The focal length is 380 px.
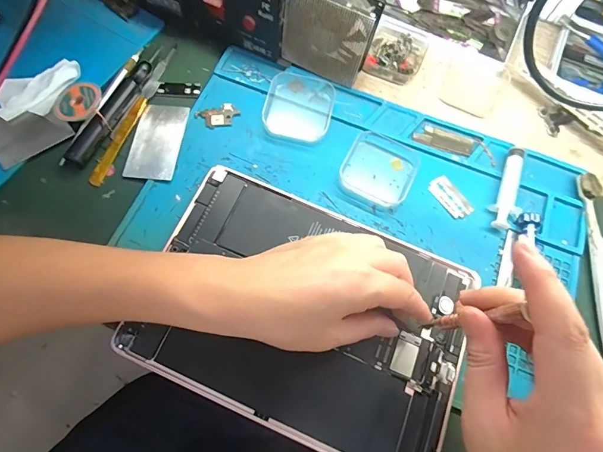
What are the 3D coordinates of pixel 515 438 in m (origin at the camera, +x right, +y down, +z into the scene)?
(0.101, 0.100, 0.183)

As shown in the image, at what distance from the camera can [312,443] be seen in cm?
26.8

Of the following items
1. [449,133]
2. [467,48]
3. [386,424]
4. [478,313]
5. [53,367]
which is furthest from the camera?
[53,367]

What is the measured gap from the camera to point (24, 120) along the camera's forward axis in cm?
34.2

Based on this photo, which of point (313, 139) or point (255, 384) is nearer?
point (255, 384)

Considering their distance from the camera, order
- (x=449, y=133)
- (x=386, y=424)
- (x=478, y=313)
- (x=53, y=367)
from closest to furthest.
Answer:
(x=478, y=313) < (x=386, y=424) < (x=449, y=133) < (x=53, y=367)

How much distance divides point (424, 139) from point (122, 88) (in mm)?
292

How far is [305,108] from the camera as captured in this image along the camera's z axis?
374 mm

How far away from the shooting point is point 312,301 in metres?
0.23

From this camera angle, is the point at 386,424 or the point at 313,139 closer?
the point at 386,424

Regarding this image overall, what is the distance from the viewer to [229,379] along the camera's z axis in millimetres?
284

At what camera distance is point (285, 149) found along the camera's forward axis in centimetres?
35.9

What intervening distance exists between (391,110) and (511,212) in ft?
0.47

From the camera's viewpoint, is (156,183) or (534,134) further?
(534,134)

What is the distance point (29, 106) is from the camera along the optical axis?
1.127ft

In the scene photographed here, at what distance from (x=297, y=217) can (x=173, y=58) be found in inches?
8.47

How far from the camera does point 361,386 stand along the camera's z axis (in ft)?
0.94

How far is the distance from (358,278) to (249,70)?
0.26m

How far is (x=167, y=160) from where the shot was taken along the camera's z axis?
0.34 metres

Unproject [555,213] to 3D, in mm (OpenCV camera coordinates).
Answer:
(230, -12, 355)

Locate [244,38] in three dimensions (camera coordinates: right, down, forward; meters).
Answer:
(-0.056, -0.185, 0.372)

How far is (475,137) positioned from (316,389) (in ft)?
0.91
